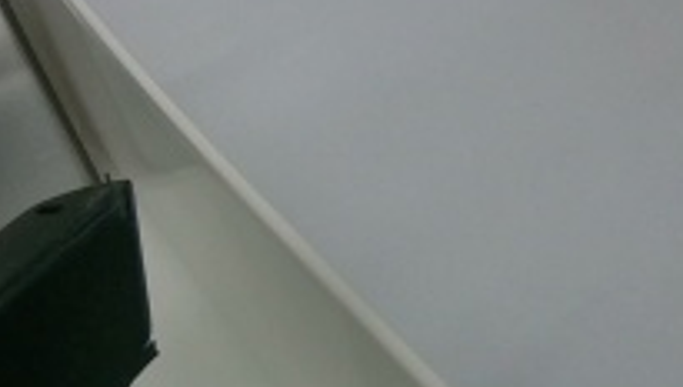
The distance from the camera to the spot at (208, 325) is 0.231 metres.
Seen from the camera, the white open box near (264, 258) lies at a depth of 0.151 metres.
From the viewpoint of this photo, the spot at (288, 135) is 0.292 metres away.
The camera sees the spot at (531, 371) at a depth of 0.213 metres.
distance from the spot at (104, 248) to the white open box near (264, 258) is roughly 0.066 metres
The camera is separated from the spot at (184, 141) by 0.158 metres.
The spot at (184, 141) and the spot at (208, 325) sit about 0.090 metres from each other.
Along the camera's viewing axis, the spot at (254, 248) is 0.154 metres out.
